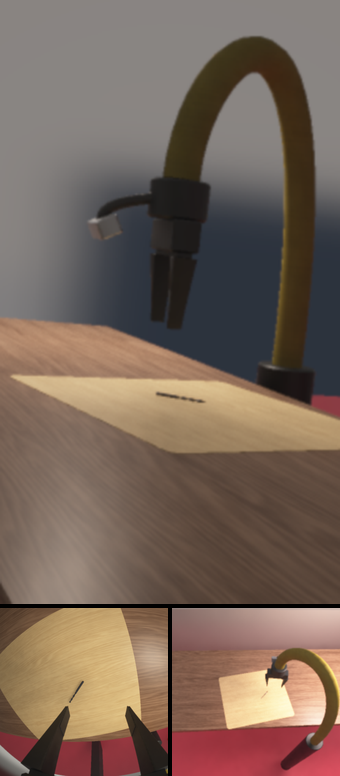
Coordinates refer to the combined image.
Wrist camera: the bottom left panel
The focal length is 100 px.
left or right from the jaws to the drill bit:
left
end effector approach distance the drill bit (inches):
3
